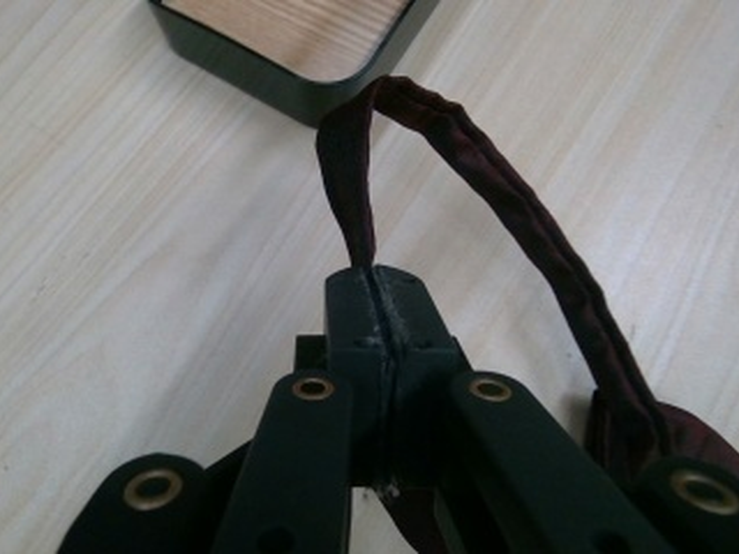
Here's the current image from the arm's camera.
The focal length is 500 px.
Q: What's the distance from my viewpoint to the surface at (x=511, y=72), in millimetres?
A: approx. 214 millimetres
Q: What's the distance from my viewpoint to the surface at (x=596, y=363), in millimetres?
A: approx. 181 millimetres
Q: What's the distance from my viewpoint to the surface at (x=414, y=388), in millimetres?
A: approx. 83 millimetres
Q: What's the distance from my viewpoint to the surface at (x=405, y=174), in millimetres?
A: approx. 198 millimetres
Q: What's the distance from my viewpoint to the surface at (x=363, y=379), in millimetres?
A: approx. 83 millimetres
